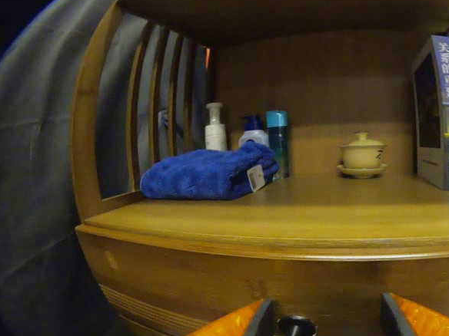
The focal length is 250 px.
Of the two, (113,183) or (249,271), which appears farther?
(113,183)

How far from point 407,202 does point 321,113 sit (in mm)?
359

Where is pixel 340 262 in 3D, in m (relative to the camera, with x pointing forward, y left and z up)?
(0.119, -0.062, -0.060)

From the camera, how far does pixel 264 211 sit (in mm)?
230

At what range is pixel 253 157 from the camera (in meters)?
0.378

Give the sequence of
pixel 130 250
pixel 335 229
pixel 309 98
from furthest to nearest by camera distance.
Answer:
pixel 309 98 > pixel 130 250 > pixel 335 229

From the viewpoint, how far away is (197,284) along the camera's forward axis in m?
0.172

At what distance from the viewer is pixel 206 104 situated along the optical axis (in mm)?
597

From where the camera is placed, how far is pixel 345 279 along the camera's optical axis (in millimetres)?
119

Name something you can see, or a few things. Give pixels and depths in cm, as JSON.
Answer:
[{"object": "brown wooden cabinet", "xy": [172, 275], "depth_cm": 18.5}, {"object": "folded blue towel", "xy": [208, 175], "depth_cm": 31.2}, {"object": "flat wooden countertop", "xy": [333, 218], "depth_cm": 17.9}, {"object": "saucer", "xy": [361, 174], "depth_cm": 36.5}, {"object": "small dark round drawer knob", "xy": [296, 330], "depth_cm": 12.6}, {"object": "blue-capped pale bottle", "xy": [253, 133], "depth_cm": 50.9}]

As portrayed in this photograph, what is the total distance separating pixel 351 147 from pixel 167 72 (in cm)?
42.6

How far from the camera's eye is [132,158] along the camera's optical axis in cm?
37.7

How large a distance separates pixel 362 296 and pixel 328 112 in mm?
463

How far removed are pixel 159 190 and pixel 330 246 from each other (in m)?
0.267

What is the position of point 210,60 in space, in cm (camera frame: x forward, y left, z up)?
(60.7, 6.3, 31.7)

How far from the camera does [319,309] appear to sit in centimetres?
12.8

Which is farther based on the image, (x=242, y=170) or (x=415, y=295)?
(x=242, y=170)

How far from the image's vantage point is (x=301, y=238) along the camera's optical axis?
0.487 feet
